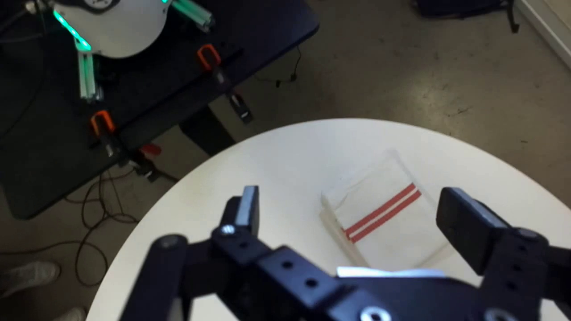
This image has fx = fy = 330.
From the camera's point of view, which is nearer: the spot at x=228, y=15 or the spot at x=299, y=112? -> It's the spot at x=228, y=15.
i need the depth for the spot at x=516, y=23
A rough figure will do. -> 150 cm from the camera.
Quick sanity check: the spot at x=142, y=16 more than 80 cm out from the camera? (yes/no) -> no
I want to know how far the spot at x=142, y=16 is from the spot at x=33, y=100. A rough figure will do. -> Around 29 cm, point to point.
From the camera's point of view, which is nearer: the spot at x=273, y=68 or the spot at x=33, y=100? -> I'd say the spot at x=33, y=100.
